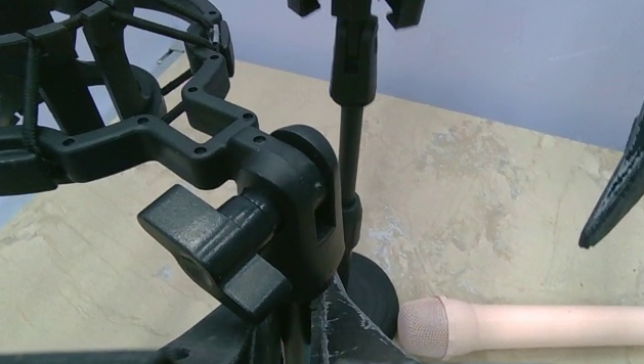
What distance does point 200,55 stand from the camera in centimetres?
11.9

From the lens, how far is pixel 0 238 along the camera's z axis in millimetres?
422

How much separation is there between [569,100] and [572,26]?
0.311ft

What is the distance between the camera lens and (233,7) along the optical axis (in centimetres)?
61.3

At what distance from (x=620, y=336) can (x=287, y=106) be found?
425 millimetres

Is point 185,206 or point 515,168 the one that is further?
point 515,168

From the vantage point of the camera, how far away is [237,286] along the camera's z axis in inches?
3.06

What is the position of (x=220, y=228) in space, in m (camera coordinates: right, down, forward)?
(-0.018, 0.008, 0.077)

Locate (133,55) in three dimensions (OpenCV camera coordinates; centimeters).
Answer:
(-25.9, -17.3, 60.7)

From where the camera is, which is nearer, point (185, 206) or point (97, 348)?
point (185, 206)

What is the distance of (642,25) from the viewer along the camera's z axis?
452 mm

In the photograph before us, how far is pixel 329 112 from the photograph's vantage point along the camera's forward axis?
564 millimetres

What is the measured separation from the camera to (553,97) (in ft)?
1.757

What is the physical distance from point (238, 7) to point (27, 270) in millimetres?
415

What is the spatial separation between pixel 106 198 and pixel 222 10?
318 mm

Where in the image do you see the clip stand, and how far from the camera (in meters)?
(353, 70), 0.192 meters

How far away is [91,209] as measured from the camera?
1.474ft

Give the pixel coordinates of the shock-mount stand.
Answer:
(67, 131)

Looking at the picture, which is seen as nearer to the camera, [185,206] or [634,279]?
[185,206]
